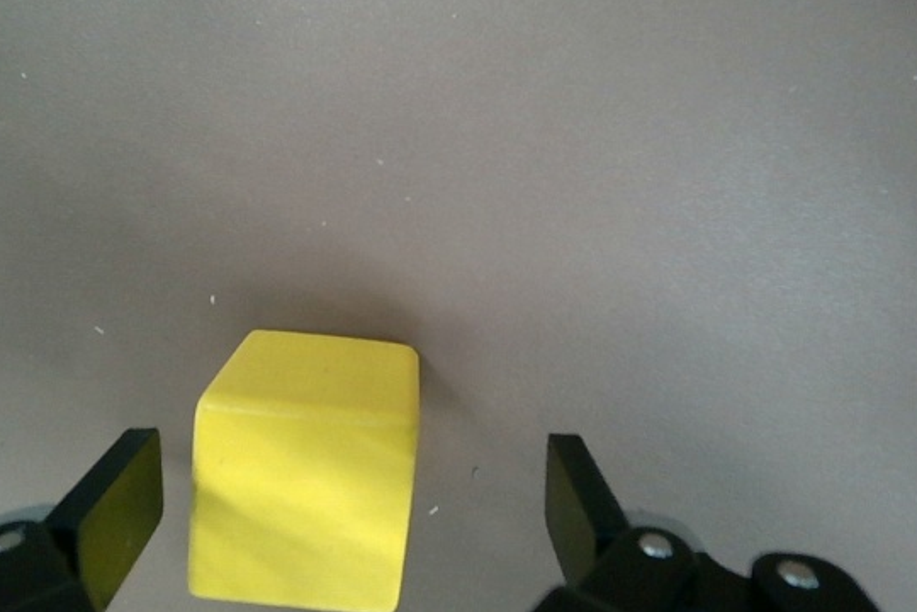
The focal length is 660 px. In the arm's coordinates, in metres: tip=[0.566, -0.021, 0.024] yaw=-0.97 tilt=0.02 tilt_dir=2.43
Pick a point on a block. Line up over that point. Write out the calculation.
Block: at (304, 471)
Where the gripper would land: (360, 449)
Error right in the image ≈ -0.010 m
Error up in the image ≈ 0.009 m (as if seen from straight overhead; perspective puts the point's pixel below the landing spot)
Image right, in the arm's axes = (cos(yaw), sin(yaw)) = (cos(-0.97), sin(-0.97)) = (0.565, -0.825)
Image up, in the arm's axes = (-sin(yaw), cos(yaw)) = (0.825, 0.565)
Move = error right · image right + error up · image up = -0.010 · (0.565, -0.825) + 0.009 · (0.825, 0.565) = (0.002, 0.013) m
New position = tip + move = (0.566, -0.021) + (0.002, 0.013) = (0.568, -0.008) m
Length of the move = √(0.002² + 0.013²) = 0.013 m
Lined up to begin with (within 0.02 m)? 0.013 < 0.02, so yes
